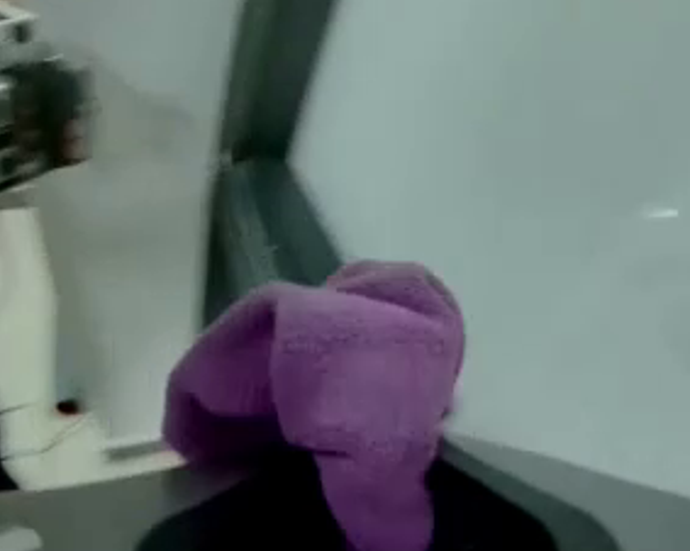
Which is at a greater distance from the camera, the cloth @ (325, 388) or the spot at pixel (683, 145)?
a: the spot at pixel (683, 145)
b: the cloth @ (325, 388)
a: the spot at pixel (683, 145)
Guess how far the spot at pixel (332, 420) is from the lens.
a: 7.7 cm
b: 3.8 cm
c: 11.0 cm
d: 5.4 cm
a: 7.7 cm
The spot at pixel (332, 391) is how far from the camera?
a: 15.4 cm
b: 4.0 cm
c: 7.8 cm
c: 7.8 cm
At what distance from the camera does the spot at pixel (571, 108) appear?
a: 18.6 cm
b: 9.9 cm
a: 18.6 cm
